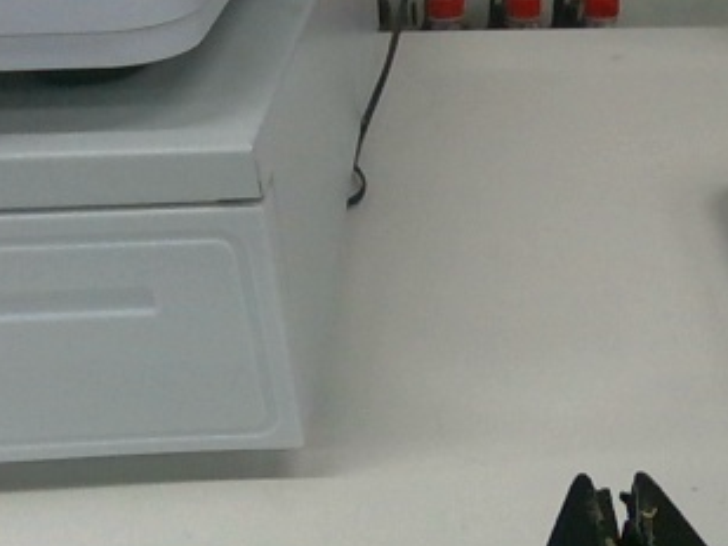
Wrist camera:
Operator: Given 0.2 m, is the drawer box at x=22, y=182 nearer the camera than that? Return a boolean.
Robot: false
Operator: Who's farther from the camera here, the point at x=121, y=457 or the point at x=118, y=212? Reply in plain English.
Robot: I'd go with the point at x=121, y=457.
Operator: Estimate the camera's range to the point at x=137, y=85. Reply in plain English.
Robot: 0.274 m.
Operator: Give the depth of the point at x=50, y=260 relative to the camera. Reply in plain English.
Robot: That's 0.254 m.
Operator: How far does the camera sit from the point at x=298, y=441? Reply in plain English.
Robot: It's 0.284 m away.
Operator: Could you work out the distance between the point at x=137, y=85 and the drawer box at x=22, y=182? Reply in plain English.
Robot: ~0.046 m
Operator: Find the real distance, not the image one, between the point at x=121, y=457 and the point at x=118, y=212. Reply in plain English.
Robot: My estimate is 0.096 m.
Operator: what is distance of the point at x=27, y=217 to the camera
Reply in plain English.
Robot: About 0.249 m.
